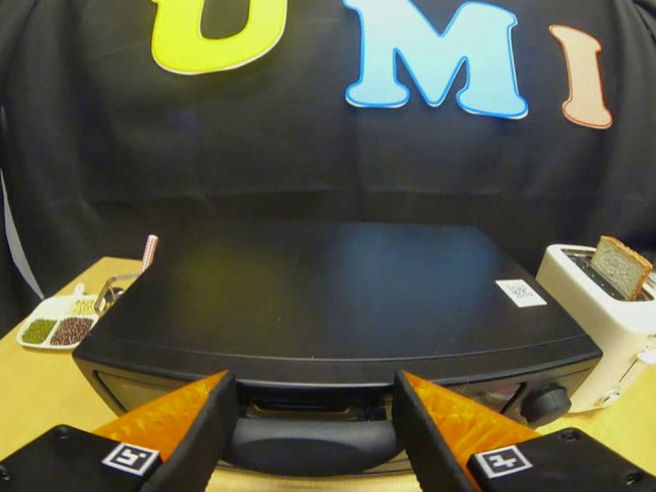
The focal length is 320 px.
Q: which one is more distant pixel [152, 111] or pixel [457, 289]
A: pixel [152, 111]
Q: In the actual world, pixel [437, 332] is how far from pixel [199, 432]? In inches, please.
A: approximately 5.4 inches
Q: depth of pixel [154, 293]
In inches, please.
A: approximately 7.8 inches
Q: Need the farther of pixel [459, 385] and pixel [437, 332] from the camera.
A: pixel [437, 332]
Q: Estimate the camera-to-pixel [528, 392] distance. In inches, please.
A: approximately 5.7 inches
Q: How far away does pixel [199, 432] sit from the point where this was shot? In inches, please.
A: approximately 3.3 inches
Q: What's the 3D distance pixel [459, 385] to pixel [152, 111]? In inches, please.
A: approximately 27.1 inches
